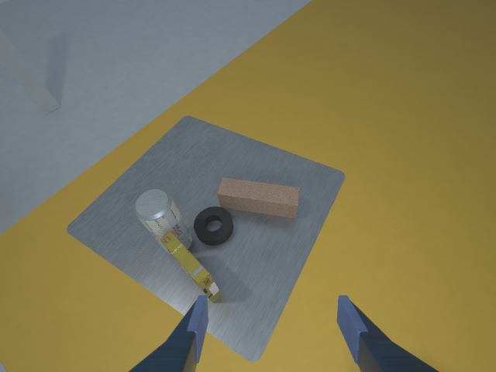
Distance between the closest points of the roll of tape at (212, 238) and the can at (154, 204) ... 0.8 centimeters
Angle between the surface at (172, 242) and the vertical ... 90 deg
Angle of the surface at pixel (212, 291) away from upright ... 0 deg
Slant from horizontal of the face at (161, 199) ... 0 deg
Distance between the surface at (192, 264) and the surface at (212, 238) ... 11.9 centimeters
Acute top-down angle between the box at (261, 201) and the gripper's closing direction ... 12 deg
